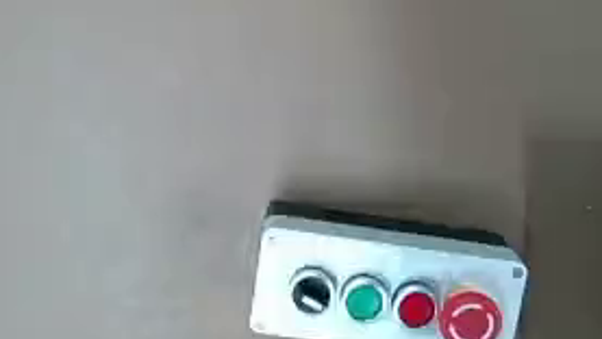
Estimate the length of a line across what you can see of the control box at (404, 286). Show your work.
True size ≈ 17.2 cm
Opposite edges: (256, 265), (523, 304)
Size in the image = √((523 - 256)² + (304 - 265)²) = 270 px
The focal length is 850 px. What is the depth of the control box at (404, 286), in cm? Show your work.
Depth = focal length × true size / size in the image = 850 × 17.2 / 270 = 54.1 cm
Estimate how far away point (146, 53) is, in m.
0.577
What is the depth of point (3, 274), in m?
0.604
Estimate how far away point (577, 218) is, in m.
0.598
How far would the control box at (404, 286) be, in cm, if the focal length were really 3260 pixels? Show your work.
Depth = focal length × true size / size in the image = 3260 × 17.2 / 270 = 207.7 cm
